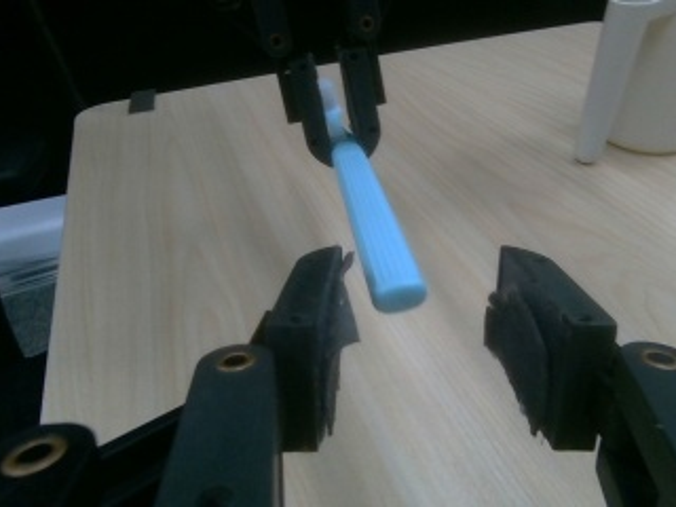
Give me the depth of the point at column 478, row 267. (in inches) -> Roughly 8.8 inches from the viewpoint.
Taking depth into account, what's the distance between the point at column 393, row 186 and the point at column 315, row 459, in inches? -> approx 6.8 inches
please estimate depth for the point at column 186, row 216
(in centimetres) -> It's roughly 27.5 centimetres from the lens.
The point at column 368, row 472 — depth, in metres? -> That's 0.153 metres.
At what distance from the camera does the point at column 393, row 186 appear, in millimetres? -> Depth: 284 millimetres.
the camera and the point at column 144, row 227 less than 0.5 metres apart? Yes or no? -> yes
